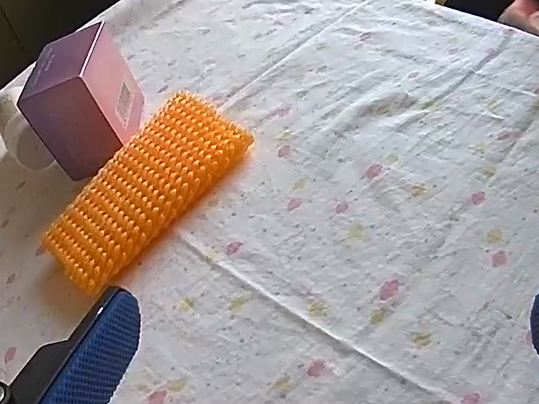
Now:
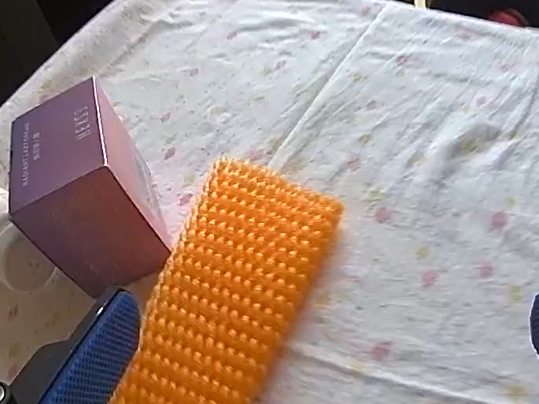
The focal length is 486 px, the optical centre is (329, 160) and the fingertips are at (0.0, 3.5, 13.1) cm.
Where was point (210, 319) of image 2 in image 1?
[123, 195]
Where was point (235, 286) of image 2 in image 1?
[148, 176]
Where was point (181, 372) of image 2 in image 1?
[91, 227]
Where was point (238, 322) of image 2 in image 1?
[139, 200]
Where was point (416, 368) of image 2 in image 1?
[250, 268]
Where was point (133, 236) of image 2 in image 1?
[100, 136]
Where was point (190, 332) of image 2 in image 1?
[107, 201]
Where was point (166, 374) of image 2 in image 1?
[81, 225]
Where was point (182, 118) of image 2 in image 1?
[182, 64]
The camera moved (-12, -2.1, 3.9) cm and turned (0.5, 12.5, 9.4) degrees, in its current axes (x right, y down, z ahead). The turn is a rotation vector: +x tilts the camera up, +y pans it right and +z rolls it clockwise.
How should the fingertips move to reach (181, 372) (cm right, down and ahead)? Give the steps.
Same point in image 1: (91, 227)
Lens distortion: too large to triangulate
Depth ≈ 17.9 cm
Right of the camera ≈ -6.1 cm
Down from the camera ≈ 8.7 cm
Offset = (right, down, depth) - fingertips = (-6.1, 8.7, 17.9) - (0.0, 3.5, 13.1) = (-6.1, 5.2, 4.8) cm
Would the fingertips close on that exact spot? no
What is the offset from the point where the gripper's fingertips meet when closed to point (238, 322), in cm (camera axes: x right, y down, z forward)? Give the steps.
Same point in image 1: (139, 200)
Lens distortion: large, but it mostly cancels out here
With the camera's turn undone = (139, 200) rotated by (-0.5, -12.5, -9.4) degrees = (14, 253)
Disparity in x = 14 - 238 = -224 px
Pixels from centre = 14 - 329 = -315 px
Depth = (focal length * move right - pixels from centre * move ahead) / disparity = (486 * (-12) - (-315) * 3.9) / (-224) = (-5832 - (-1228.5)) / (-224) = -4603.5 / (-224) = 20.6 cm
Right of the camera ≈ -4.0 cm
Down from the camera ≈ 7.2 cm
Offset = (right, down, depth) - fingertips = (-4.0, 7.2, 20.6) - (0.0, 3.5, 13.1) = (-4.0, 3.7, 7.5) cm
Would the fingertips close on that exact spot? no
